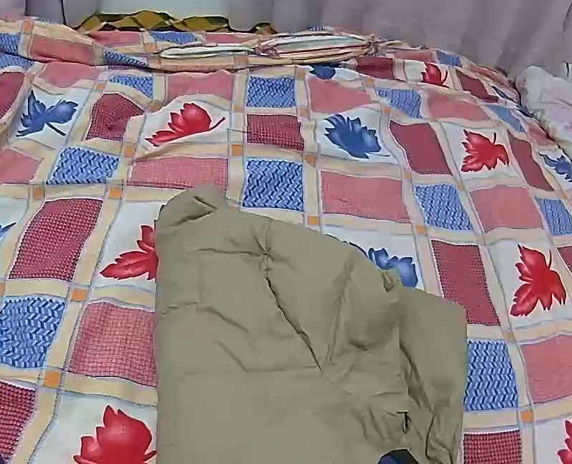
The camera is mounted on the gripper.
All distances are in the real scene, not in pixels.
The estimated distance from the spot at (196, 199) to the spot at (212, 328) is 0.164 m.
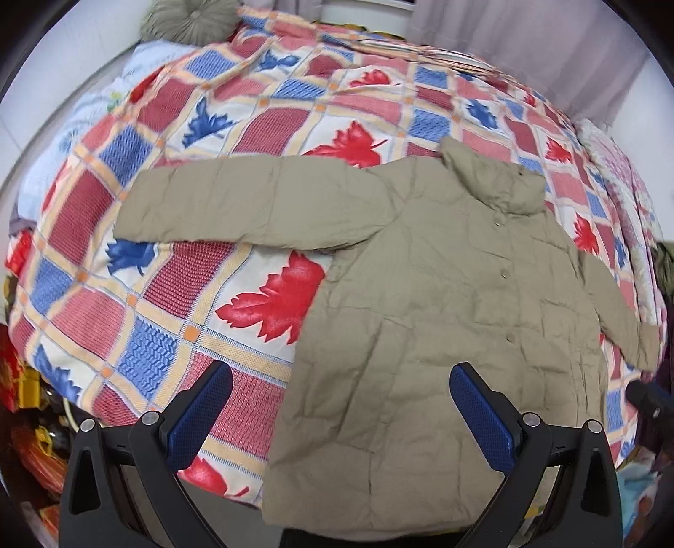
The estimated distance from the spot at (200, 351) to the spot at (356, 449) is 0.212 m.
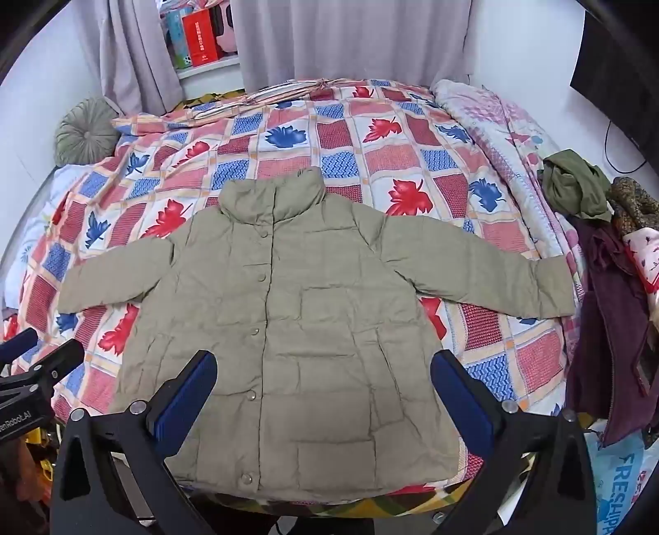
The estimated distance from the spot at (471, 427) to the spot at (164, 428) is 0.104 m.
